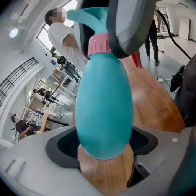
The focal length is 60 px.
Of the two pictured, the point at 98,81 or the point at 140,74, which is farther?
the point at 140,74

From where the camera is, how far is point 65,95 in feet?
10.389

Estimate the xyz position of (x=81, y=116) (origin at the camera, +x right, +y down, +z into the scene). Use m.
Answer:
(-0.016, 0.018, 0.053)

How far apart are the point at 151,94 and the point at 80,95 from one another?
28.0 cm

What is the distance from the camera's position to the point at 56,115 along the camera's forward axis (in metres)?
2.606

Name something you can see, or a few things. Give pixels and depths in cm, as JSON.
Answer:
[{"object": "spray bottle", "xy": [102, 111], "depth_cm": 4.6}]

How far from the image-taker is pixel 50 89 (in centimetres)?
438.5

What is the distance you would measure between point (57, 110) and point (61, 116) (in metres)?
0.984

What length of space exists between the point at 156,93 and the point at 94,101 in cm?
28.5

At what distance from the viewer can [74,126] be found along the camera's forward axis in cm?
7.1

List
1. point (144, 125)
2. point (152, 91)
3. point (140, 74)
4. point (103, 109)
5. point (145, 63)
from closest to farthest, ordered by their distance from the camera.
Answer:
point (103, 109) < point (144, 125) < point (152, 91) < point (140, 74) < point (145, 63)

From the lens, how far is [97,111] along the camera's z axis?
0.153ft

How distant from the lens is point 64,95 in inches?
128.81

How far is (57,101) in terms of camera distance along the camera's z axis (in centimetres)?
248.9

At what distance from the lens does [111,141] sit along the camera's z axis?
0.046m

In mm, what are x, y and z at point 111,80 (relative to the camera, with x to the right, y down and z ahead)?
(11, -14, 46)

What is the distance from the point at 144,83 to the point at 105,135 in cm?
31.2
